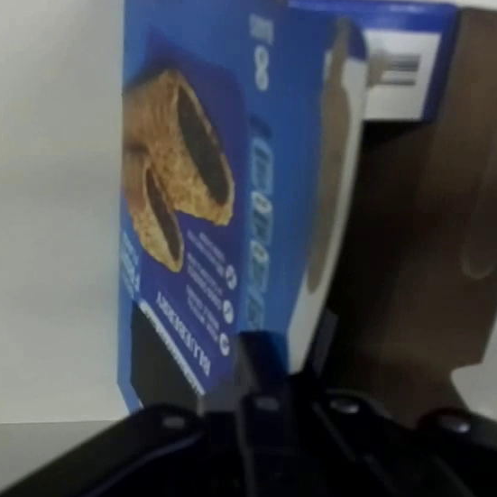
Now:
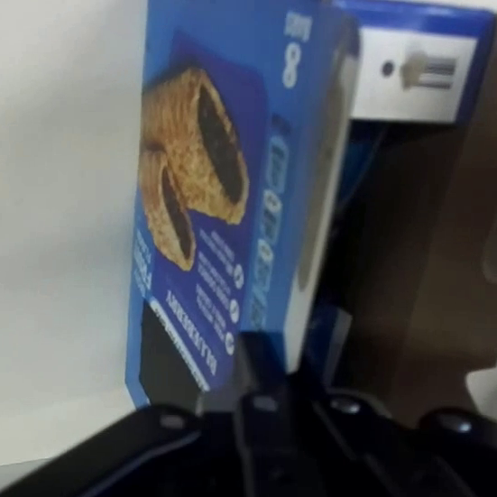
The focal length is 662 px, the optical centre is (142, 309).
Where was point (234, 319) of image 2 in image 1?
moved
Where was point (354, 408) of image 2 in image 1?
on the gripper
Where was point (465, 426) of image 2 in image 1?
on the gripper
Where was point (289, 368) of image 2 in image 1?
on the gripper
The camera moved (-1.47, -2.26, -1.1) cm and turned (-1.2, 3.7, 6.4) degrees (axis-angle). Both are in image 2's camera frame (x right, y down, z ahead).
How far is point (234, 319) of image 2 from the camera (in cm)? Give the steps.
Match in image 1: it moved, so can't triangulate
Depth by eye ≈ 17.6 cm
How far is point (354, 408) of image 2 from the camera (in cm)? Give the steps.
Match in image 1: it moves with the camera, so can't triangulate
Depth by eye ≈ 12.7 cm
